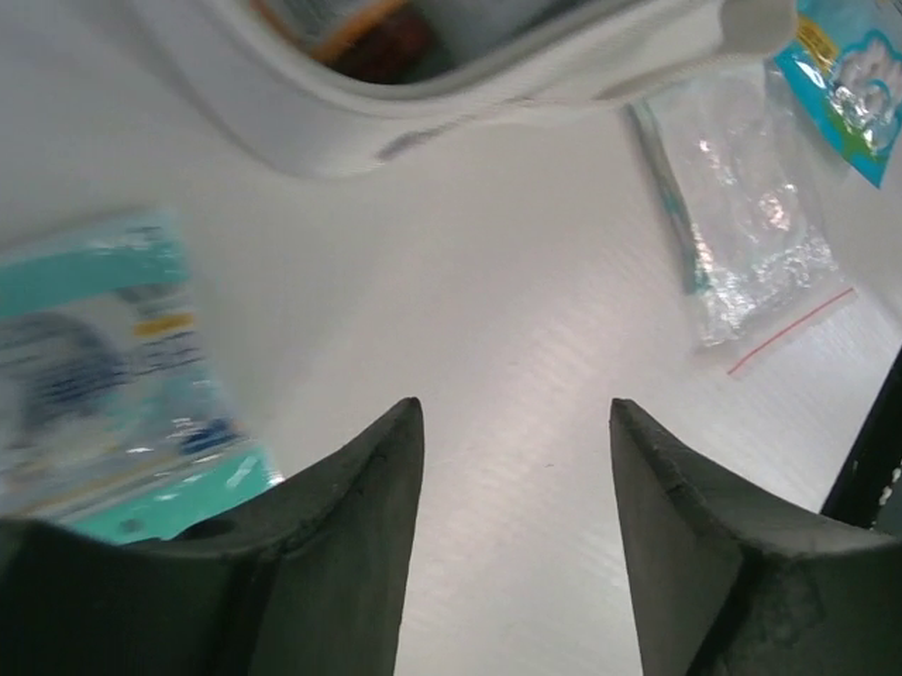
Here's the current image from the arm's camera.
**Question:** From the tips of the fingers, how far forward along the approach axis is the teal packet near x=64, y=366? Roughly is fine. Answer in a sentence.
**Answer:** The forward offset of the teal packet near x=64, y=366 from the gripper's fingertips along the tool axis is 16 millimeters.

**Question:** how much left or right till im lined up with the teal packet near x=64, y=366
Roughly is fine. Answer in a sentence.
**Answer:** The left-right offset of the teal packet near x=64, y=366 with respect to the end effector is 121 millimeters to the left.

